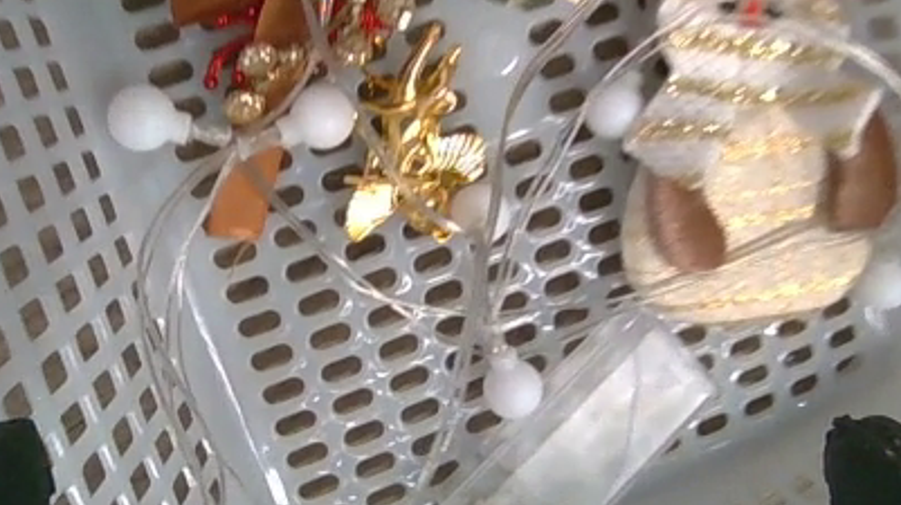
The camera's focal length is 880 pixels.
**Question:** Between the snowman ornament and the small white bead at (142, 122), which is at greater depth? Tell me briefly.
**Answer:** The snowman ornament is the more distant one.

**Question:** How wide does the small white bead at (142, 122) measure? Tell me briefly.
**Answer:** Best guess: 0.7 inches.

